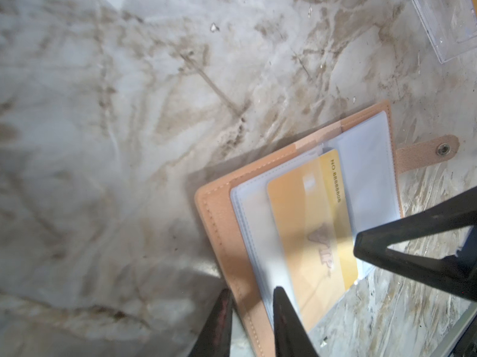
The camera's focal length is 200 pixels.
[request] Next: overall length of the gold VIP card at pixel (307,196).
[reply] Approximately 8.6 centimeters
